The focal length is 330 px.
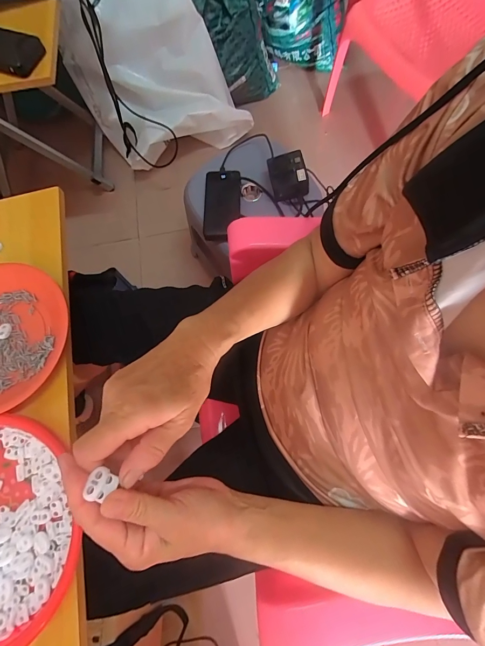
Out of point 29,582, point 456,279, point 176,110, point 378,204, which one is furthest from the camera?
point 176,110

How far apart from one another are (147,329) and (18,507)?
312 millimetres

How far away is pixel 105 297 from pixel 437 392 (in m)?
0.503

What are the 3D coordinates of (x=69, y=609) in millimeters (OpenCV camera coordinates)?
(-192, 317, 361)

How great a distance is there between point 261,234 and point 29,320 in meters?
0.329

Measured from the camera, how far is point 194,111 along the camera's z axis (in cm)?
91.9

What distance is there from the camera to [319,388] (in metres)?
0.336

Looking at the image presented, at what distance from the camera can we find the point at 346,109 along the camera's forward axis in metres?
1.093

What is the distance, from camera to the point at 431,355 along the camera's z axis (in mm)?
225

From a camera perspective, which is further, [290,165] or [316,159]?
[316,159]

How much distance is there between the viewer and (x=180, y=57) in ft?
2.911

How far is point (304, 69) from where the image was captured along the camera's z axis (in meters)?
1.068

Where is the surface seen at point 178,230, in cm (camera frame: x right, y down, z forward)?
(-20.0, -29.1, 101.8)

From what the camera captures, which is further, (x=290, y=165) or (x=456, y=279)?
(x=290, y=165)

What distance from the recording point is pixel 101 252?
3.280ft

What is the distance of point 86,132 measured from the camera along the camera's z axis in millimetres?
1092

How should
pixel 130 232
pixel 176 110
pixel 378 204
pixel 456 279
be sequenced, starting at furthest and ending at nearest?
pixel 130 232 > pixel 176 110 > pixel 378 204 > pixel 456 279

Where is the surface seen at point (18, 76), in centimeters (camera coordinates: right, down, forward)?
(-37.6, -41.5, 54.7)

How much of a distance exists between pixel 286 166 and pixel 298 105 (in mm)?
631

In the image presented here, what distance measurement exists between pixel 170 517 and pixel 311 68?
1.306 meters

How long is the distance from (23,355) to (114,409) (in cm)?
25.5

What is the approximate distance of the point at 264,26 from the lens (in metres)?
0.974

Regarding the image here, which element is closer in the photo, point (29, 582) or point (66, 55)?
point (29, 582)
